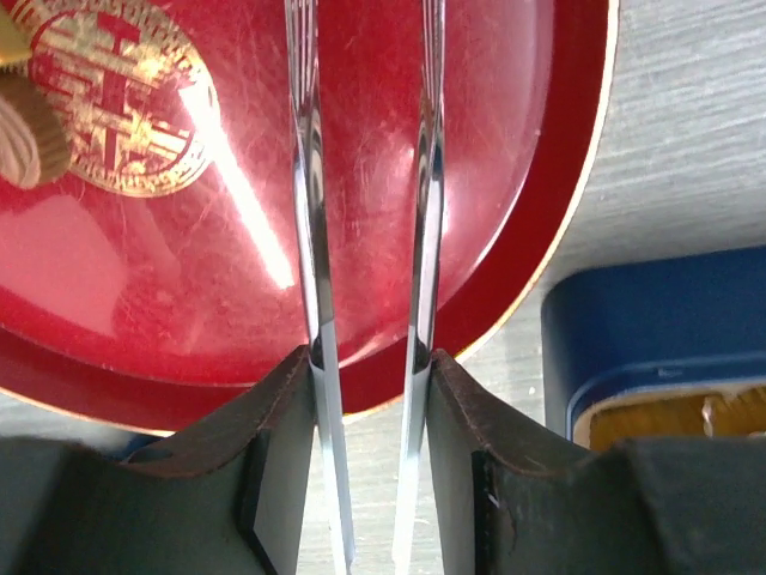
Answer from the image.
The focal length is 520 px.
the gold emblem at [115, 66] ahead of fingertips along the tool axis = 3.1 inches
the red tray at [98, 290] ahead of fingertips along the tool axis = 2.5 inches
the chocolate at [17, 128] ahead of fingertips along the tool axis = 2.5 inches
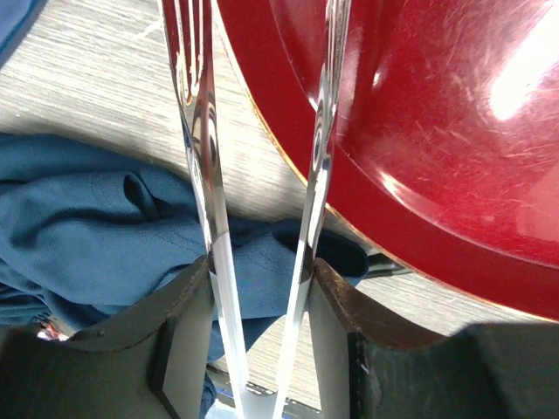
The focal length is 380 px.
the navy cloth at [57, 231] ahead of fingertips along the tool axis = 2.3 inches
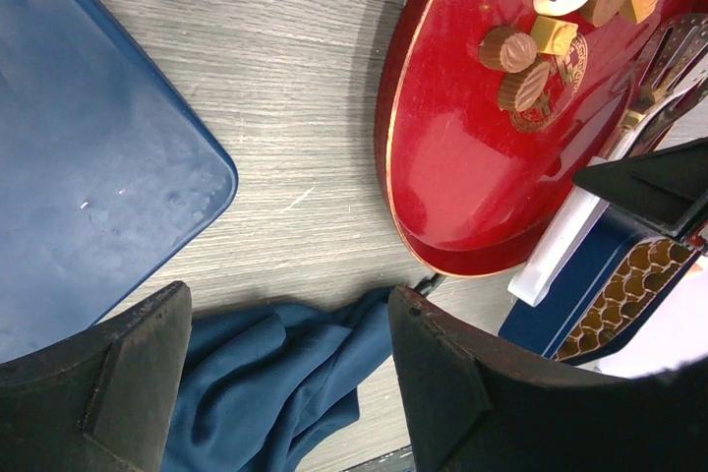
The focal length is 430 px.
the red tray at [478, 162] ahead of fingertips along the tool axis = 6.3 inches
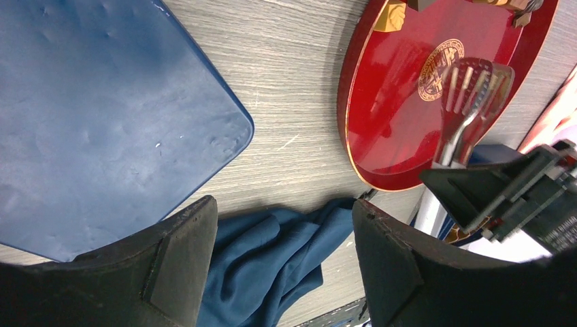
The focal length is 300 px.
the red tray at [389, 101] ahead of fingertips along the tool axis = 6.9 inches
